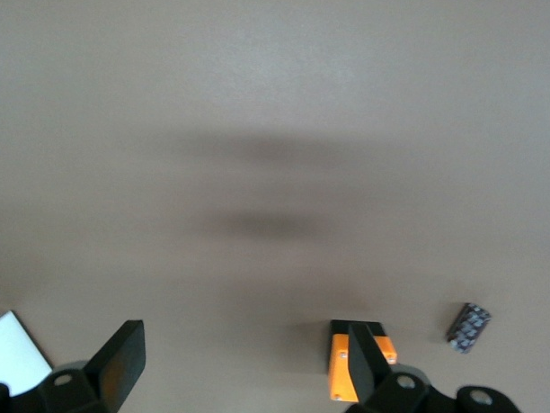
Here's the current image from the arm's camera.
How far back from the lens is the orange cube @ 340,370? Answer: 43.5 cm
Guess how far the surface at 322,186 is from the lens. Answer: 42.7 cm
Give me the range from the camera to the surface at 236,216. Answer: 44.0 cm
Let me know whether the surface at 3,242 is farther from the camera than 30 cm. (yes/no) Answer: Yes
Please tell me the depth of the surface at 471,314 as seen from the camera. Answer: 45.6 cm
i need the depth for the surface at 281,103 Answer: 39.9 cm
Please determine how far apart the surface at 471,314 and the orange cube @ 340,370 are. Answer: 18.9 cm
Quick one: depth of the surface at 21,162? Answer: 42.3 cm
